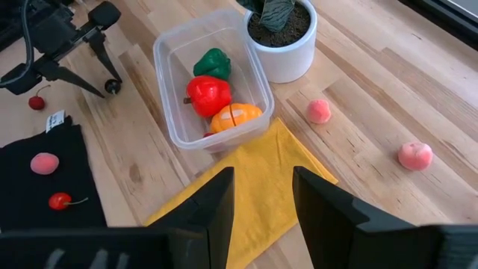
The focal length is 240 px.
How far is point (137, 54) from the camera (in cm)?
43.6
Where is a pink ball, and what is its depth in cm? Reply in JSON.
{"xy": [45, 161], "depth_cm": 36.8}
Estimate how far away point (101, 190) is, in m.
0.361
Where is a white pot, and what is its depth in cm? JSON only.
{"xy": [286, 60], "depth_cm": 30.8}
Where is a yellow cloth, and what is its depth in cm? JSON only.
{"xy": [264, 159], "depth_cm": 31.6}
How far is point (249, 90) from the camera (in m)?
0.360
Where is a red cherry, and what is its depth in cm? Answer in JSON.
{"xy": [60, 199], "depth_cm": 34.6}
